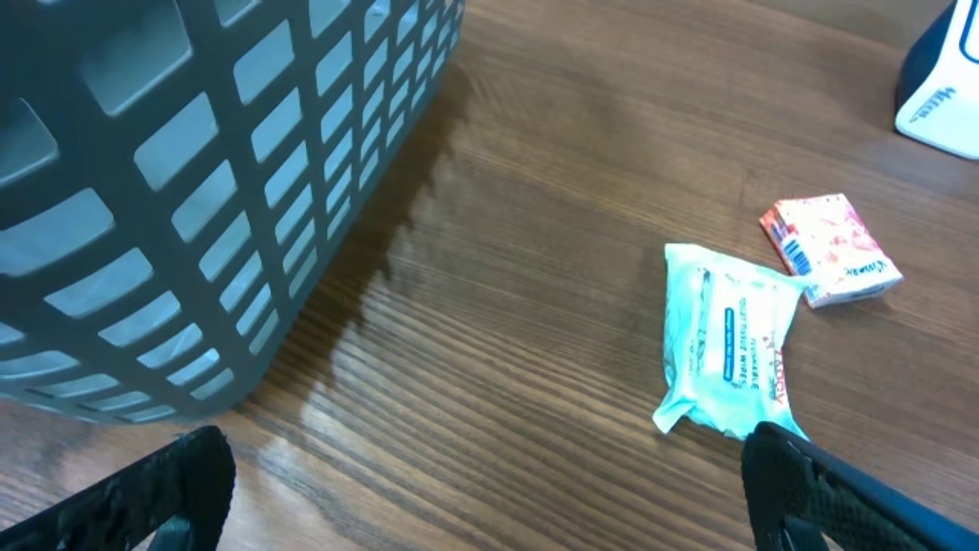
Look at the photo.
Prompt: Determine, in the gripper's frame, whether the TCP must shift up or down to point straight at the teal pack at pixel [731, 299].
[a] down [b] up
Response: [a]

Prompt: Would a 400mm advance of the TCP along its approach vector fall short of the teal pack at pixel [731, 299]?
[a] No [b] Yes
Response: [a]

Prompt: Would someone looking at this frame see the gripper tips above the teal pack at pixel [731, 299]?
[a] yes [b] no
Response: [b]

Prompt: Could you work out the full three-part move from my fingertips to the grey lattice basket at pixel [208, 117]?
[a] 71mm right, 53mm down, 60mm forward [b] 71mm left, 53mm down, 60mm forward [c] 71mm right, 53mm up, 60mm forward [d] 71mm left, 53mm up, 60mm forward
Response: [d]

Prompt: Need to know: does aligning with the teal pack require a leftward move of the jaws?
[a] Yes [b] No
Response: [b]

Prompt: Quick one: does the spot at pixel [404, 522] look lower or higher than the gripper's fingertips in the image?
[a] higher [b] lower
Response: [b]

